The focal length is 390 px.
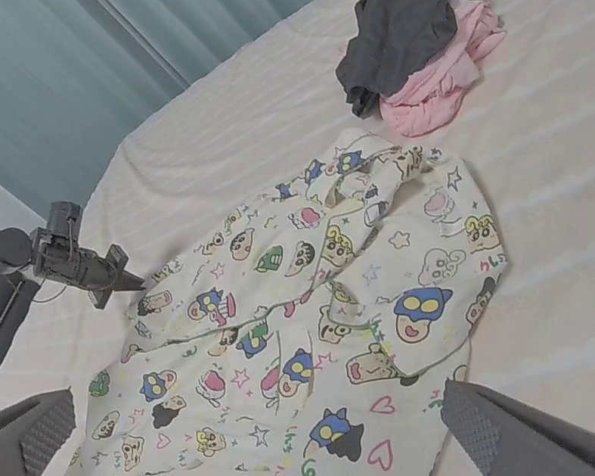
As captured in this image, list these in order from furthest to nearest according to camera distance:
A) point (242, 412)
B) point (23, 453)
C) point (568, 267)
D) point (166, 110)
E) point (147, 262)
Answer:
1. point (166, 110)
2. point (147, 262)
3. point (242, 412)
4. point (568, 267)
5. point (23, 453)

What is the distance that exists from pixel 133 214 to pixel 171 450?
0.705 meters

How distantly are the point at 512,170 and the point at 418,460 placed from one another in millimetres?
289

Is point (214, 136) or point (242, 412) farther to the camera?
point (214, 136)

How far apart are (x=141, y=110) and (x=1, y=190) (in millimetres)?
1362

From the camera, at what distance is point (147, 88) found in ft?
5.873

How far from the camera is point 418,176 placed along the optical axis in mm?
443

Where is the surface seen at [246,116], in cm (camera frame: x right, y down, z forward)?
(-12.0, -29.2, 91.4)

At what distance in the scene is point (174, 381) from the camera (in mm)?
496

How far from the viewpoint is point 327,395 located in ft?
1.115

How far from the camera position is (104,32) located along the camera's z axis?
155.5 centimetres

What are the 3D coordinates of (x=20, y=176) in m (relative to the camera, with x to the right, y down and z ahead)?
(-1.851, -0.384, 2.209)

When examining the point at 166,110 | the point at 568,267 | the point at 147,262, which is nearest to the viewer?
the point at 568,267

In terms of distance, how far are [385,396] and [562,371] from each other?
0.138 meters

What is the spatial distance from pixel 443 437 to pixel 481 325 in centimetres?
9.8

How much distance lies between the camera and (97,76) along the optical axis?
1722mm

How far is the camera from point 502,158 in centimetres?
39.7

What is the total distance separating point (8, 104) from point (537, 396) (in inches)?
100.34

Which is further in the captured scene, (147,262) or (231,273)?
(147,262)

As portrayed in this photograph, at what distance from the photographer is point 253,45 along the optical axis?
131.5cm

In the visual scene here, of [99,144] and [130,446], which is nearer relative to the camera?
[130,446]

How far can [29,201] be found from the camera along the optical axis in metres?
2.382

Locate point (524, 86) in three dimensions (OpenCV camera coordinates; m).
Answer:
(0.283, -0.177, 0.428)
